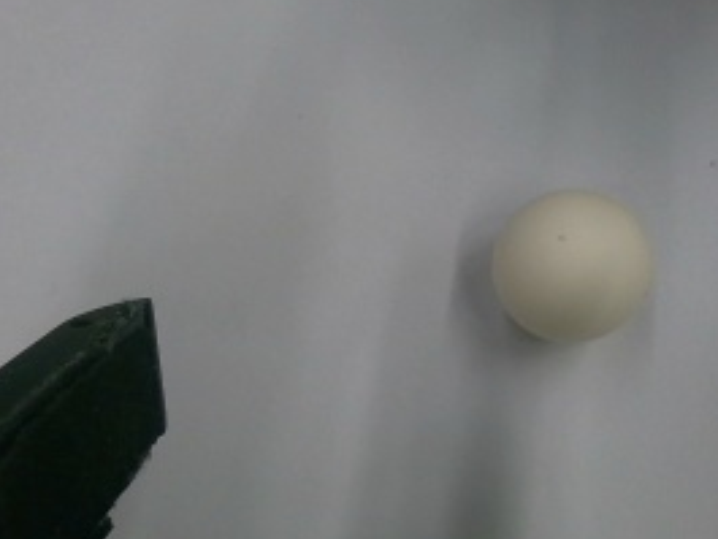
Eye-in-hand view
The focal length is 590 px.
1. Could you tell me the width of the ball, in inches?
1.5 inches
